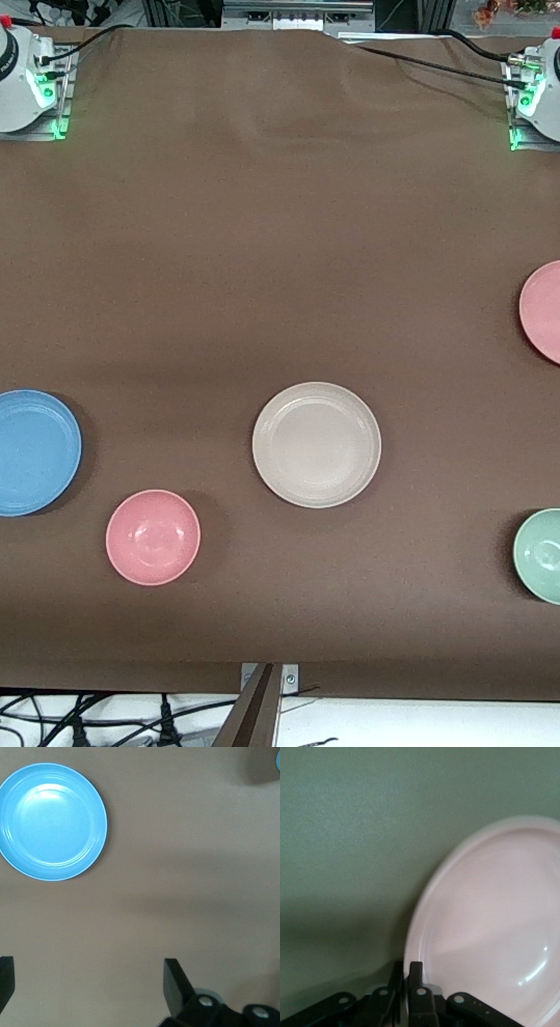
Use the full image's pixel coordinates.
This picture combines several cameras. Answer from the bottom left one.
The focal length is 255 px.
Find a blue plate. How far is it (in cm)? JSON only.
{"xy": [49, 821], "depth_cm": 44.7}
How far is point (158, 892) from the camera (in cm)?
48.6
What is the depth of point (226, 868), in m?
0.474
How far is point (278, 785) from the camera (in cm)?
43.6
